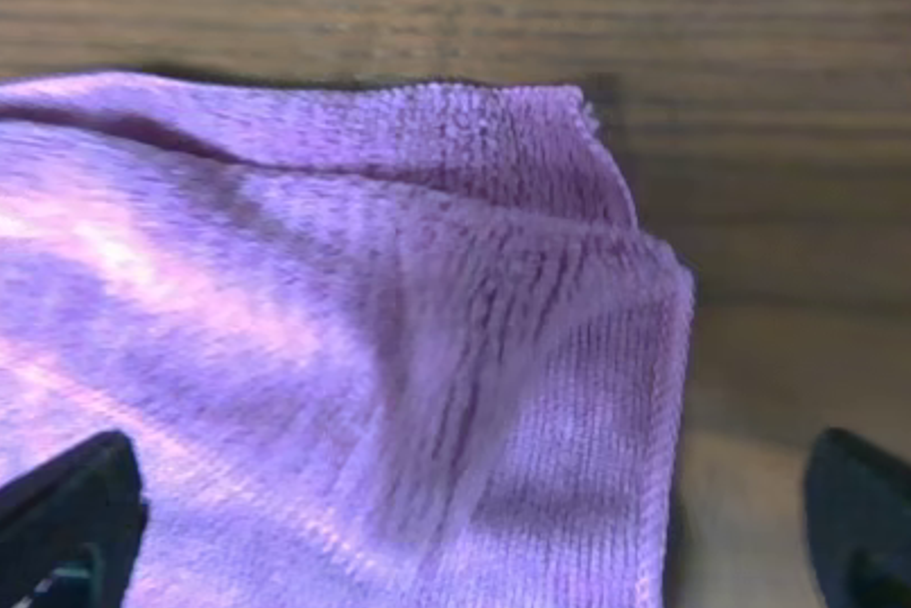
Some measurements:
- Is the arm lined up on the purple cloth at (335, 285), give or take 4 centimetres? True or false?
= True
- Is the gripper going to be short of the purple cloth even after moving 13 centimetres in the direction it points? True or false?
= False
